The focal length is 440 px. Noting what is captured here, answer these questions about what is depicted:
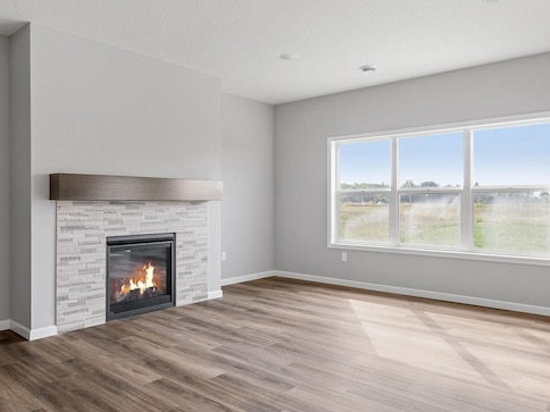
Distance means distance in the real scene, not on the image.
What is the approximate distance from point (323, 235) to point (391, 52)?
2.72 m

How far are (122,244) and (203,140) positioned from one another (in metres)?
1.58

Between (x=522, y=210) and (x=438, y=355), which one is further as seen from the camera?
(x=522, y=210)

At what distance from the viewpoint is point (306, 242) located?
6421mm

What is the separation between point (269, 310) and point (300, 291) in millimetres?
1098

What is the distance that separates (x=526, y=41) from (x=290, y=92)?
2.82m

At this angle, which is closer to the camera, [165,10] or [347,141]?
[165,10]

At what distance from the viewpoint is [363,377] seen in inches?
113

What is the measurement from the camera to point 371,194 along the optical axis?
5.92 metres

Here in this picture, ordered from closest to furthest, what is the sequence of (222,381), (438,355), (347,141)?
(222,381), (438,355), (347,141)

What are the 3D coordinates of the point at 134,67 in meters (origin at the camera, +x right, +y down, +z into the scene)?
(-1.42, -1.40, 4.35)

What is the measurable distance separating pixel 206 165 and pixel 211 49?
1.36 metres

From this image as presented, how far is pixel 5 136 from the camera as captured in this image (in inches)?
152

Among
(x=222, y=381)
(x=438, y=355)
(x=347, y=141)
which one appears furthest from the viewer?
(x=347, y=141)

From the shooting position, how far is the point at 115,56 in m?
4.18

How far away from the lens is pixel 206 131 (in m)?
5.10

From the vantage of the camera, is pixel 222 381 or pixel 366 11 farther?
pixel 366 11

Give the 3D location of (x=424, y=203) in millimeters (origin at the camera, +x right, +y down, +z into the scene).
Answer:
(1839, -28, 5449)

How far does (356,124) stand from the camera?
5.89 m

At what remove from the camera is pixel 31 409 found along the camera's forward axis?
2381mm

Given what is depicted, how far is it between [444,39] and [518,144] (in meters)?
1.53

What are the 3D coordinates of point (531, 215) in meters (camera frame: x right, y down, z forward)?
(2.68, 0.09, 4.67)

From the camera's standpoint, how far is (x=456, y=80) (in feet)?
16.6
